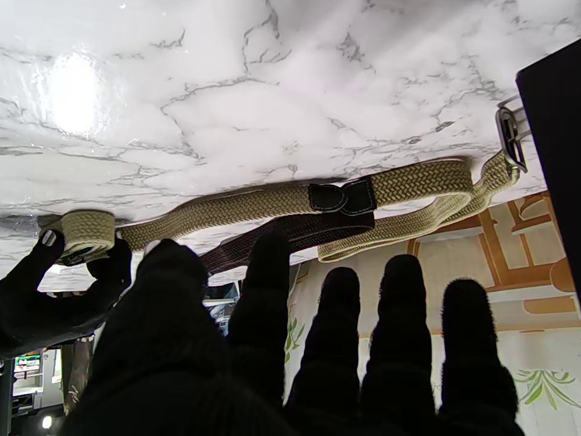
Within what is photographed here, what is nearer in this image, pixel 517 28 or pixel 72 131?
pixel 517 28

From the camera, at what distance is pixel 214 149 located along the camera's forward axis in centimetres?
24.4

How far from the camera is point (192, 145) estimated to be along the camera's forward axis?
0.774 ft

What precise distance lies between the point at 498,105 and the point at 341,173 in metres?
0.133

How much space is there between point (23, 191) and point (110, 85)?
0.174 meters

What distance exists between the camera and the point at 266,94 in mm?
189

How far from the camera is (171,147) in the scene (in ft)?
0.781

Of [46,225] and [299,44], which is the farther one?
[46,225]

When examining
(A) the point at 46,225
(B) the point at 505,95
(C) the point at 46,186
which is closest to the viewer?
(B) the point at 505,95

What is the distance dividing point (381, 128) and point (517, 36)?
0.092m

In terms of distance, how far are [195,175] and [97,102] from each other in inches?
4.11

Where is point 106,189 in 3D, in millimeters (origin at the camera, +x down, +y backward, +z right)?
(-24, -295, -156)

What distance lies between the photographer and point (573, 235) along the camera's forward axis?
0.154 m

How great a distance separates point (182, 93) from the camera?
184 millimetres

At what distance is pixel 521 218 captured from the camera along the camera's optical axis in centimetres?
50.9

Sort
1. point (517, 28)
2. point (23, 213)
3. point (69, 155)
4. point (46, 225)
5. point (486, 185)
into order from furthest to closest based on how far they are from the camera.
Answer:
point (46, 225) > point (23, 213) > point (486, 185) > point (69, 155) > point (517, 28)

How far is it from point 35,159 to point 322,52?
0.208m

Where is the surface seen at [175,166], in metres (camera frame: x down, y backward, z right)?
(-0.039, -0.265, -0.087)

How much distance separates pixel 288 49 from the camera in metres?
0.159

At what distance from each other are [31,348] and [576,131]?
1.583 ft

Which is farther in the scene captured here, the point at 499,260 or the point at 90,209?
the point at 499,260

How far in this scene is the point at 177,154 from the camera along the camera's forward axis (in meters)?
0.248

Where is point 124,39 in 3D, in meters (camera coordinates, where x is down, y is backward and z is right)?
(-0.076, -0.149, -0.070)
